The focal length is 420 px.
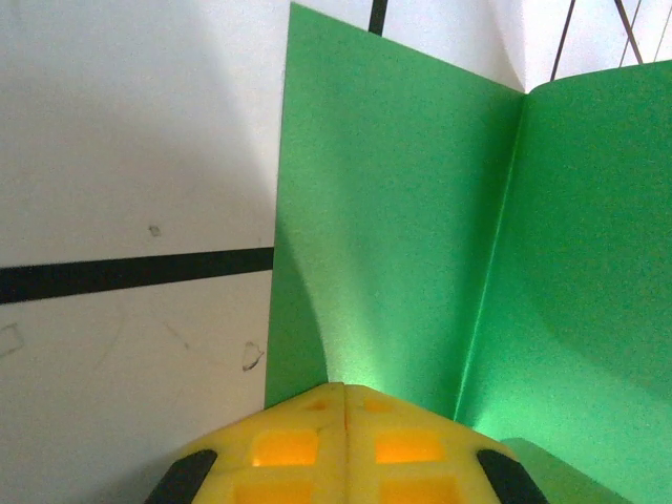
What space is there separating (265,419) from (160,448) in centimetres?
1.9

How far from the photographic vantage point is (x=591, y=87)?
100 mm

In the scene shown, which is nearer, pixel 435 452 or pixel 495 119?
pixel 435 452

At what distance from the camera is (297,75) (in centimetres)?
6.1

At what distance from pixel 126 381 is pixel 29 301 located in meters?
0.017

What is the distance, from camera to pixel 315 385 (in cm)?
8.6

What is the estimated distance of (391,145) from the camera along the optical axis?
0.269 ft

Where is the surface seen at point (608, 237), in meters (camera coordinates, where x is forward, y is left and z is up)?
(0.095, -0.064, 0.004)

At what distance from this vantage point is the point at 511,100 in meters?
0.116

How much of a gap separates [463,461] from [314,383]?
0.112ft

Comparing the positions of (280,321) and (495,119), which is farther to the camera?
(495,119)

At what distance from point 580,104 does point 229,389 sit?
0.341ft

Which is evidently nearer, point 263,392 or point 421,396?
point 263,392

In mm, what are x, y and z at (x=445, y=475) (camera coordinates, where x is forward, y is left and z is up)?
(59, -16, -31)

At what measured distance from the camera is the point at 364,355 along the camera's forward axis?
96mm

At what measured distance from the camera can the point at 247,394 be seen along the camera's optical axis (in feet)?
0.237

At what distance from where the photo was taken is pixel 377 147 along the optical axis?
3.12 inches
